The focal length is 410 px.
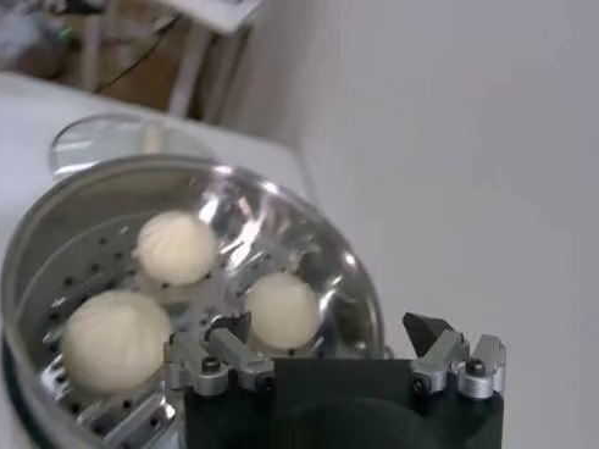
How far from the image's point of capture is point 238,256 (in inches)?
17.46

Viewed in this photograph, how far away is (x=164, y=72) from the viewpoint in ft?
7.059

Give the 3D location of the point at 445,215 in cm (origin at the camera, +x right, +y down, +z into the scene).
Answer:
(19.6, -1.2, 53.6)

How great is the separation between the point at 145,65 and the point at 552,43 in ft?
6.923

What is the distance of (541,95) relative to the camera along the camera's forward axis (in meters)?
0.437

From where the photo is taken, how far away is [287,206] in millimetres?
446

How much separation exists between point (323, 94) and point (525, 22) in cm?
50.2

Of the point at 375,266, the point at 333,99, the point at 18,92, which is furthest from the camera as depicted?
the point at 333,99

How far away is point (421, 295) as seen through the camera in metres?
0.553

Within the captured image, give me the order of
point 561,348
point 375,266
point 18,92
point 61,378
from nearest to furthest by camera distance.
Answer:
point 61,378 < point 561,348 < point 375,266 < point 18,92

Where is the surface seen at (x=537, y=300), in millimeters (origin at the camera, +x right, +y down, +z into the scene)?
(244, 78, 406)

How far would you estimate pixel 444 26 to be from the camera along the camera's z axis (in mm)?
595

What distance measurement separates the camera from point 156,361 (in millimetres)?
297

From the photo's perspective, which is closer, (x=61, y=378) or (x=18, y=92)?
(x=61, y=378)

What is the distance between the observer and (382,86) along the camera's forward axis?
2.357ft

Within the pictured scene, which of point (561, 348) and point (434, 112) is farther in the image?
point (434, 112)

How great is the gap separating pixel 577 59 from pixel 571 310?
255mm

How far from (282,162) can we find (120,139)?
0.357 meters

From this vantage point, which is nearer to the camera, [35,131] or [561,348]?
[561,348]

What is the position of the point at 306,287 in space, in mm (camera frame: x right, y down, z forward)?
(7, 62, 397)

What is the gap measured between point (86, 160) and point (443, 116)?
564mm

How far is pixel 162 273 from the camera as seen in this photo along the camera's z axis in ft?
1.213

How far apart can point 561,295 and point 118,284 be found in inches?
16.38
